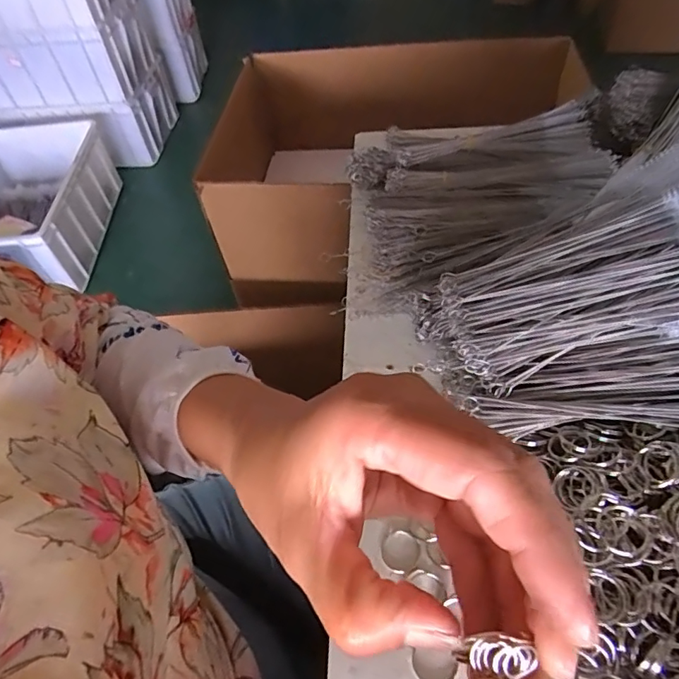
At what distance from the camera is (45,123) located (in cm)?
176.7

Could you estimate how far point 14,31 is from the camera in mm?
1520

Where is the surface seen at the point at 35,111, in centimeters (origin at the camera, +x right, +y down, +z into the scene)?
(-106.3, -79.6, 173.6)

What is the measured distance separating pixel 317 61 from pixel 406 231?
2.354 feet

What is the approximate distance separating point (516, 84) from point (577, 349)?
82.2cm

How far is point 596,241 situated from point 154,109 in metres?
1.948

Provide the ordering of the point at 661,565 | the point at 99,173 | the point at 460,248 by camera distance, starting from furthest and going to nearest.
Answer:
the point at 99,173 → the point at 460,248 → the point at 661,565

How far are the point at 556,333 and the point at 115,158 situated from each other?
192.9 centimetres

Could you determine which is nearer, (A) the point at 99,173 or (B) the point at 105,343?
(B) the point at 105,343

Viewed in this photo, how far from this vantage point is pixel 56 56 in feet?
5.196

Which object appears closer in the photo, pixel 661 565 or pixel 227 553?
pixel 661 565

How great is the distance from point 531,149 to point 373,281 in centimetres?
22.3

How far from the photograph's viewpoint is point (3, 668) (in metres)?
0.144

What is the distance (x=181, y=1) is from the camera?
6.729 feet

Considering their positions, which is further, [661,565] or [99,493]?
[661,565]

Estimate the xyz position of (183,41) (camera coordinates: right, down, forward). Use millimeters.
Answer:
(-656, -1254, 2092)

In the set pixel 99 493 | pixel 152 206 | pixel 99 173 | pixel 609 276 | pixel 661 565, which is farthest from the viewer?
pixel 152 206

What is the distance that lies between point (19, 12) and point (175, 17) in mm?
711

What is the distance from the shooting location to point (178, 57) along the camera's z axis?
6.890ft

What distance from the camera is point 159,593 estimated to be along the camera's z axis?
0.206 m

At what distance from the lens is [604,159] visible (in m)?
0.456

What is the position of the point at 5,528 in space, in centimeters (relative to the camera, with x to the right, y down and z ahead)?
(-11.2, 6.3, 16.6)

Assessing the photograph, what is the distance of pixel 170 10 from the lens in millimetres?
2004
